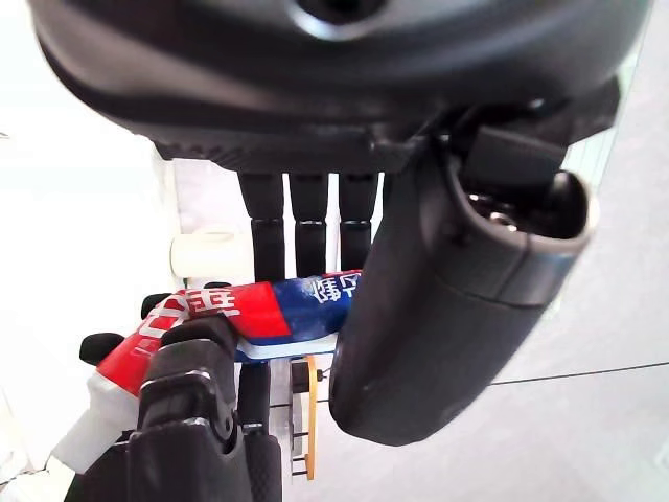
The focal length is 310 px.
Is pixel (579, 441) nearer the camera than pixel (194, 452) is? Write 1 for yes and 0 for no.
0
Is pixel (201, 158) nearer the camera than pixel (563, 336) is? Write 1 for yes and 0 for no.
1
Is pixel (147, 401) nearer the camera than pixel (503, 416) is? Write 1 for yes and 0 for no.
1
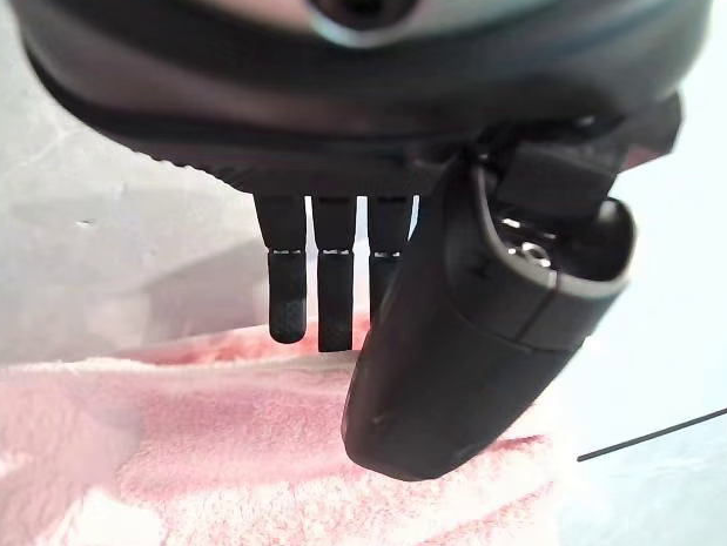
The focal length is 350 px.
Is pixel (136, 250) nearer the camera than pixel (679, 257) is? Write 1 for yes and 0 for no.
1
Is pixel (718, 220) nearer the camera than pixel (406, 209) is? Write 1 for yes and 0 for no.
0
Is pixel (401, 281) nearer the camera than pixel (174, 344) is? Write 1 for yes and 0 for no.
1
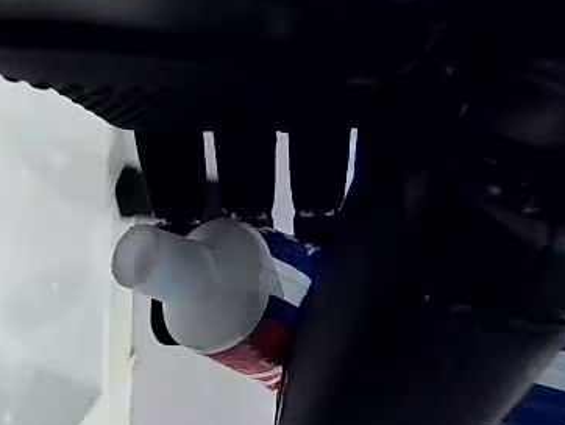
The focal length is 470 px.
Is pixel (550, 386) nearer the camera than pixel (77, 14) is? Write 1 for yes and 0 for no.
0
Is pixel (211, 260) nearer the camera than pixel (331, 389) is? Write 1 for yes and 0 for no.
0
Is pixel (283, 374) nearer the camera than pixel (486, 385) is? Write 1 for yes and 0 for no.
0
